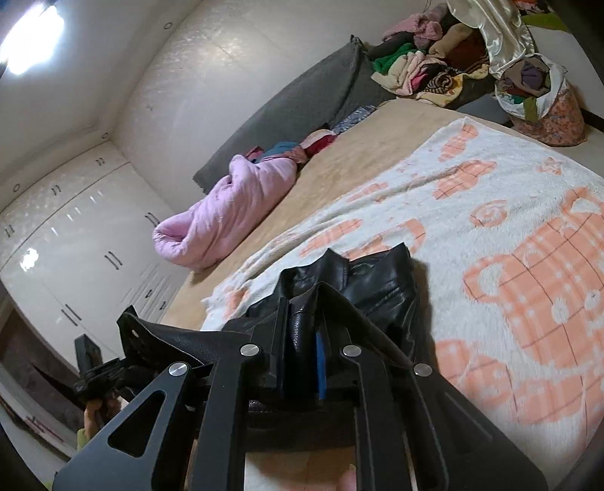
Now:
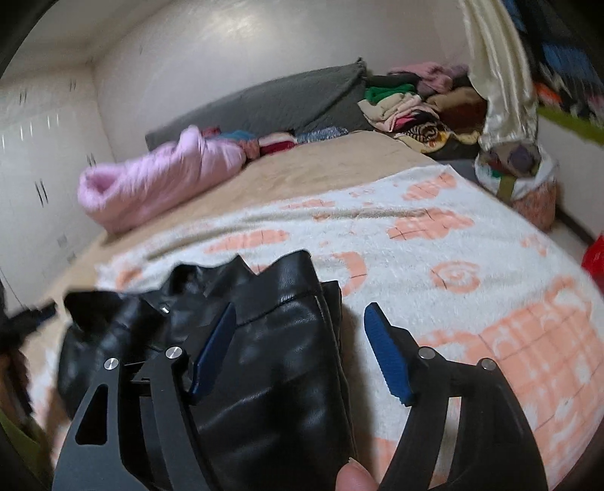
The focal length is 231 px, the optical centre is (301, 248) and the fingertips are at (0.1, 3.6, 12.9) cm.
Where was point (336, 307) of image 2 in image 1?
[408, 263]
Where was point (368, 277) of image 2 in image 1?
[427, 234]
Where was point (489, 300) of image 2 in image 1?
[516, 225]
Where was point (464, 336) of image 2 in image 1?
[501, 257]
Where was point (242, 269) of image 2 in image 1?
[336, 258]
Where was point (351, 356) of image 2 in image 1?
[426, 292]
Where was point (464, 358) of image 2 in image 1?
[503, 272]
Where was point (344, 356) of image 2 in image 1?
[421, 292]
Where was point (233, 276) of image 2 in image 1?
[332, 265]
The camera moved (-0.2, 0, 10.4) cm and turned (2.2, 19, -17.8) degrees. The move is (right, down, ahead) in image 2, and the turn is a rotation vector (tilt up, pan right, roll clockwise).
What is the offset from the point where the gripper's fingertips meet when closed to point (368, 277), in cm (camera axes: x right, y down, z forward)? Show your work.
Match in image 1: (427, 234)
Lens distortion: too large to triangulate
Depth by eye ~ 27.5 cm
Right of the camera ~ 8.3 cm
Down from the camera ~ 3.5 cm
From the fingertips = (right, down, depth) - fingertips = (8.3, 3.5, 27.5) - (0.1, 3.6, 12.9) = (8.2, -0.1, 14.6) cm
If I closed now, would that point be between the fingertips? no
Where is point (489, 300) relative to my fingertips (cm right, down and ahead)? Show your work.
Match in image 1: (516, 225)
Lens distortion: too large to triangulate
Depth by eye ~ 18.1 cm
Right of the camera ~ 20.1 cm
Down from the camera ~ 5.5 cm
From the fingertips = (right, down, depth) - fingertips = (20.1, 5.5, 18.1) - (0.1, 3.6, 12.9) = (20.0, 1.9, 5.2) cm
If I closed now, would that point be between the fingertips? no
